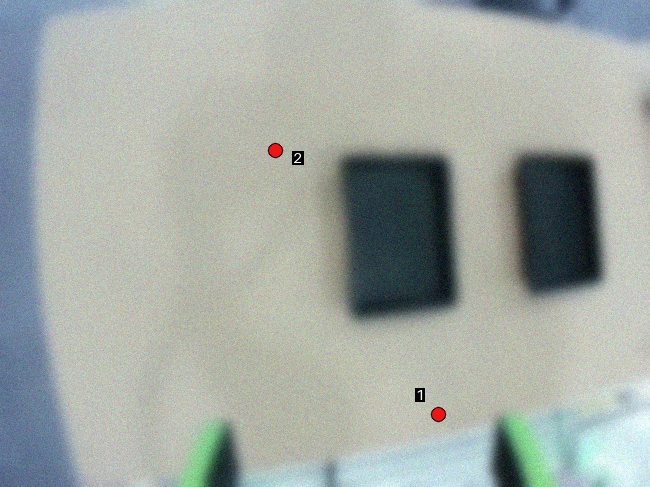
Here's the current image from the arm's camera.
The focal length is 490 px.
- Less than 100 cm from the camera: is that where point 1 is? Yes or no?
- Yes
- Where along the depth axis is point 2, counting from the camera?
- 57.0 cm
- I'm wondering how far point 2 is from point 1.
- 40.0 cm
